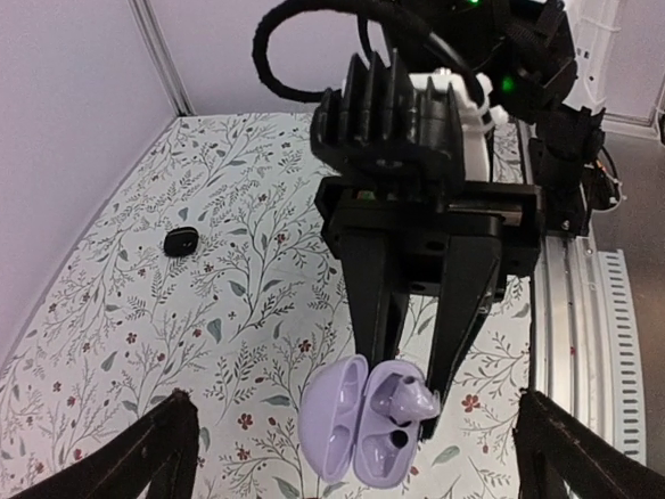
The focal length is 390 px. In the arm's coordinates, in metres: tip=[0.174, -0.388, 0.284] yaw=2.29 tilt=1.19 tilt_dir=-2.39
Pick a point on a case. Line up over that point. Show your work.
Case: at (359, 419)
Spot straight below the gripper: (366, 440)
Error right in the picture ≈ -0.003 m
Error up in the picture ≈ 0.008 m
Picture right, in the arm's axes = (cos(yaw), sin(yaw)) = (cos(2.29), sin(2.29)) = (-0.659, 0.752)
Picture up, in the arm's axes = (-sin(yaw), cos(yaw)) = (-0.752, -0.659)
Move = error right × picture right + error up × picture up = -0.003 × (-0.659, 0.752) + 0.008 × (-0.752, -0.659) = (-0.004, -0.008) m
New position = tip + move = (0.174, -0.388) + (-0.004, -0.008) = (0.170, -0.396) m
Distance to move = √((-0.004)² + (-0.008)²) = 0.009 m
Lined up already (within 0.02 m)? 0.009 < 0.02, so yes
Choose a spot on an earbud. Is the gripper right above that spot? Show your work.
Earbud: at (410, 402)
Spot straight below the gripper: (366, 440)
Error right in the picture ≈ 0.016 m
Error up in the picture ≈ 0.012 m
Picture right, in the arm's axes = (cos(yaw), sin(yaw)) = (cos(2.29), sin(2.29)) = (-0.659, 0.752)
Picture up, in the arm's axes = (-sin(yaw), cos(yaw)) = (-0.752, -0.659)
Move = error right × picture right + error up × picture up = 0.016 × (-0.659, 0.752) + 0.012 × (-0.752, -0.659) = (-0.020, 0.004) m
New position = tip + move = (0.174, -0.388) + (-0.020, 0.004) = (0.154, -0.384) m
Distance to move = √((-0.020)² + 0.004²) = 0.02040 m
Lined up (within 0.02 m)? 0.02040 ≥ 0.02, so no
